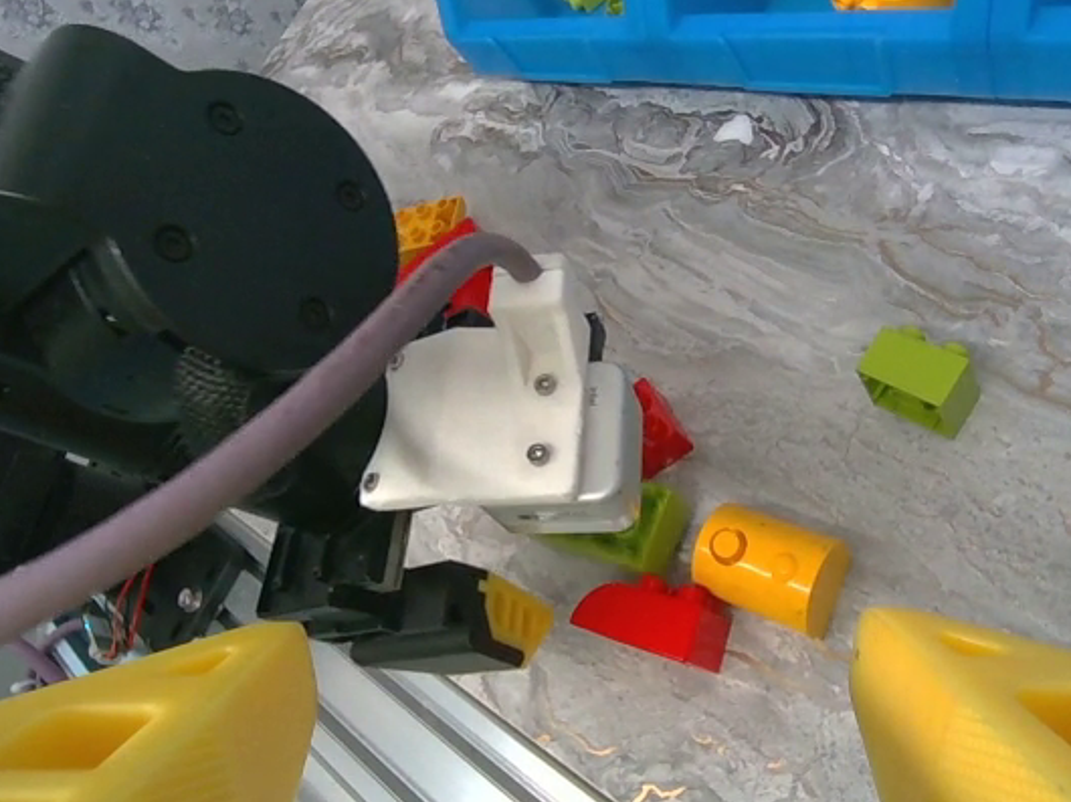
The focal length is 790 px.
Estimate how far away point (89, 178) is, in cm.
12.1
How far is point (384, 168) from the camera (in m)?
0.542
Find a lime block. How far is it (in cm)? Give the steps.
Location: (922, 380)
Edges: (864, 349), (976, 402)
Size in the image = √((976 - 864)² + (402 - 349)²) = 124 px
Actual size ≈ 4.2 cm
Depth = focal length · actual size / size in the image = 790 · 4.2 / 124 = 26.8 cm
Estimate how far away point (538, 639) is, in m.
0.275
